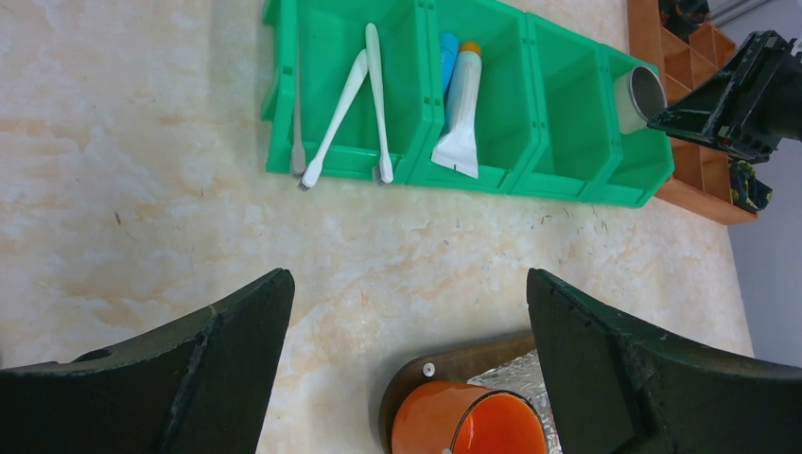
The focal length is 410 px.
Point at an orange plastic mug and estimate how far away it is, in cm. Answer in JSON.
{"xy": [429, 430], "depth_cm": 27.3}
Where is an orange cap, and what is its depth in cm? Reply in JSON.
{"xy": [469, 46], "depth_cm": 43.1}
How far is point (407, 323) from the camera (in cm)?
37.6
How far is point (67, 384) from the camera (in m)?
0.052
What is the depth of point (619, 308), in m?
0.534
